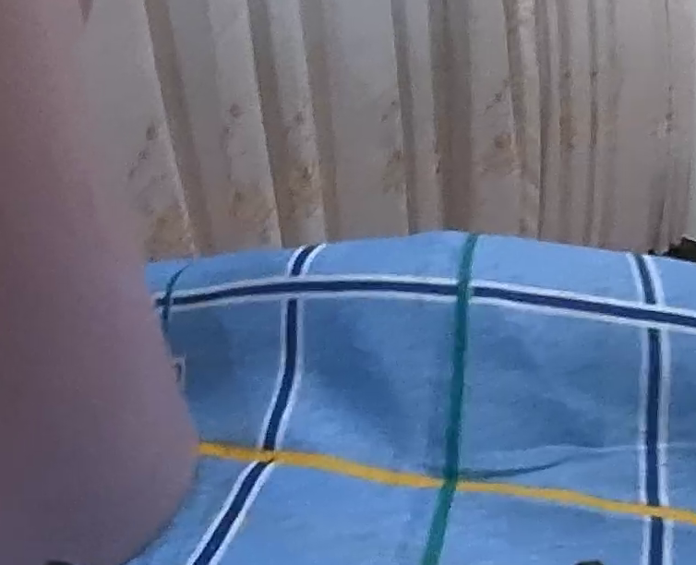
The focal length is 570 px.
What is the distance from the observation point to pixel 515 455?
198 millimetres

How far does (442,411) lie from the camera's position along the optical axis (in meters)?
0.21

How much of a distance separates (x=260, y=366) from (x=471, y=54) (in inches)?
41.57

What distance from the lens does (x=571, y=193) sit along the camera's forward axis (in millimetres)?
1524

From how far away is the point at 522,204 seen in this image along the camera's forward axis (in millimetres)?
1321

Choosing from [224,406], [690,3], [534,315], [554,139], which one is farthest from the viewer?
[690,3]

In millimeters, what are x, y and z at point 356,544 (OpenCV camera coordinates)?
(3, 88, 176)

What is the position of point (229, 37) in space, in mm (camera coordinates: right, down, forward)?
(-170, -378, 788)

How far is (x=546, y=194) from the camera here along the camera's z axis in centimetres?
142.5

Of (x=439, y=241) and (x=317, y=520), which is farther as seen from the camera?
(x=439, y=241)

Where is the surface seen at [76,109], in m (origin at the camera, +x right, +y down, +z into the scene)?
(-0.082, -0.058, 0.156)

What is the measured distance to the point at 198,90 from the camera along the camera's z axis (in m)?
0.82

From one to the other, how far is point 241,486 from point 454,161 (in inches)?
43.62

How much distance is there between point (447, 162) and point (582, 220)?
0.63 m

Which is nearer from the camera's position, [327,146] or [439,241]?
[439,241]

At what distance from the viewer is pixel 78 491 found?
16.2cm

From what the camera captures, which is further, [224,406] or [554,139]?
[554,139]

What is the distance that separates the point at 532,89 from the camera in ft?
4.07

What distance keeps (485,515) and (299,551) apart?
0.07 m

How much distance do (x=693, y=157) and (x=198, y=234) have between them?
2114 mm

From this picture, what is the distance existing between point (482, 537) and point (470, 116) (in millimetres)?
1109

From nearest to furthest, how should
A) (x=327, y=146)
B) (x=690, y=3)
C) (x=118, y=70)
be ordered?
(x=118, y=70), (x=327, y=146), (x=690, y=3)

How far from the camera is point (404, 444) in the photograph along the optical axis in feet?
0.70
